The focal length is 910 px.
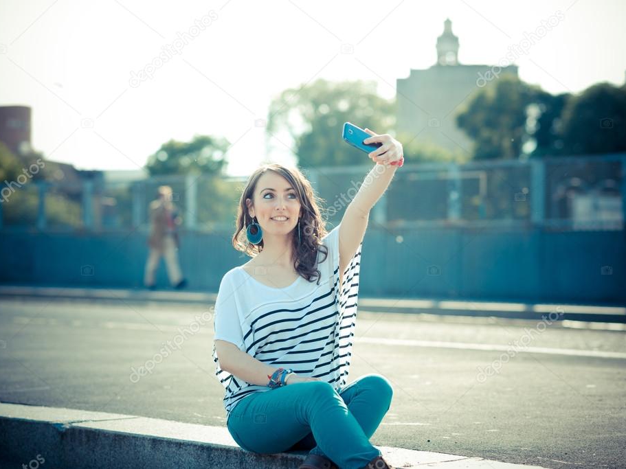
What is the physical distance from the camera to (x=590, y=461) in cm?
420

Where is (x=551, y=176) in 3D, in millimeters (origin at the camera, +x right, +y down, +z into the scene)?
(4001, -980, 15270)

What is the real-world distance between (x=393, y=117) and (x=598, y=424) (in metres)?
69.0

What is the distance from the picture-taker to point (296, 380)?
11.4 feet

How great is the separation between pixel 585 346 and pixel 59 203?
14984 mm

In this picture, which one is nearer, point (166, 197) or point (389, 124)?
point (166, 197)

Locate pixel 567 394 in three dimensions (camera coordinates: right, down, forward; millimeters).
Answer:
(1786, 1125, 6392)

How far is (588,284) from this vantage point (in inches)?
605

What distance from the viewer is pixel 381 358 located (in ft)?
27.9

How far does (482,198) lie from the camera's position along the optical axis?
16072mm

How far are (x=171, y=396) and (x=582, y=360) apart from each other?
399 centimetres

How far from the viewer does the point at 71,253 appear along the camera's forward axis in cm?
2186

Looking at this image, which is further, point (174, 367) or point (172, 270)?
point (172, 270)

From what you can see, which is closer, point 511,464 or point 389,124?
point 511,464

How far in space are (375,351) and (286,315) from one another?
556 cm

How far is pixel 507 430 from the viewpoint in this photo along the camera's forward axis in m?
5.03

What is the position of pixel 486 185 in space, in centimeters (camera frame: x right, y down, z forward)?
(304, -85, 1591)

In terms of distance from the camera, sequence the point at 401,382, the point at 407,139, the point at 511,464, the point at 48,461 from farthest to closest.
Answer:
the point at 407,139 > the point at 401,382 > the point at 48,461 > the point at 511,464

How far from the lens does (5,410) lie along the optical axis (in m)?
4.91

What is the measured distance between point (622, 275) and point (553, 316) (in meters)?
2.52

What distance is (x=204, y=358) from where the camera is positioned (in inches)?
340

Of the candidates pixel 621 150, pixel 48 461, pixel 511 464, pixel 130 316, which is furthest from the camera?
pixel 621 150

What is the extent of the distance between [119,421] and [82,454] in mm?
240
